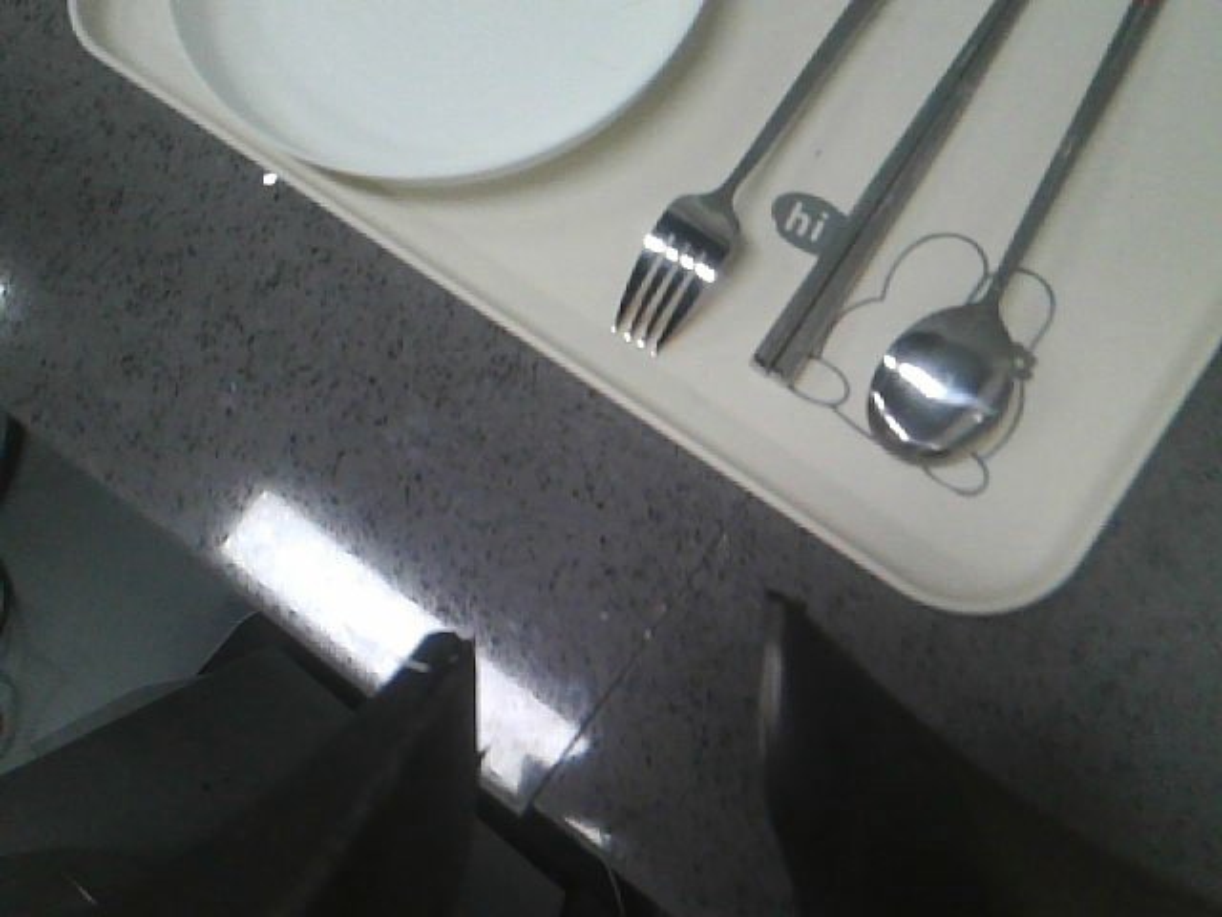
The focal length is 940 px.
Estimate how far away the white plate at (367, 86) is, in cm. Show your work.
True size: about 13.9 cm
Edges: (212, 89), (642, 89)
Apparent size = 642 - 212 = 430 px
Distance = focal length * true size / apparent size = 940 * 13.9 / 430 = 30.4 cm
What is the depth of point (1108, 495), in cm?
25.7
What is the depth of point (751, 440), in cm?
27.8
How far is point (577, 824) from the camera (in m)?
0.258
